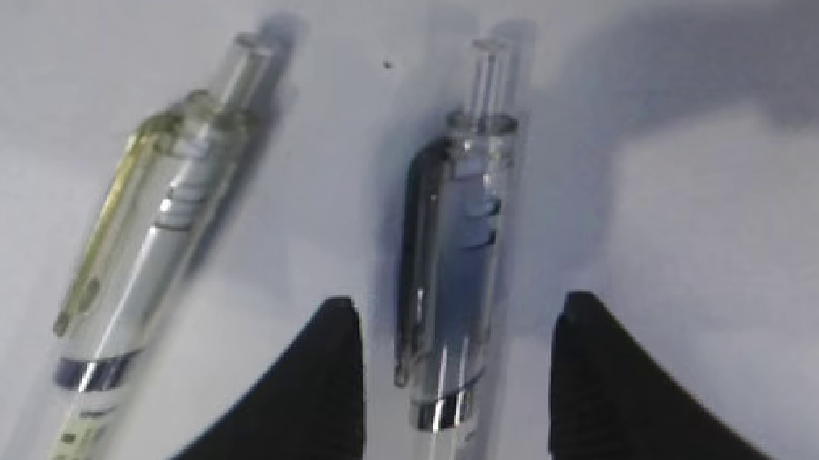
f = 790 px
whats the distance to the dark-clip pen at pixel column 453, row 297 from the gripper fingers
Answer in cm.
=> roughly 0.3 centimetres
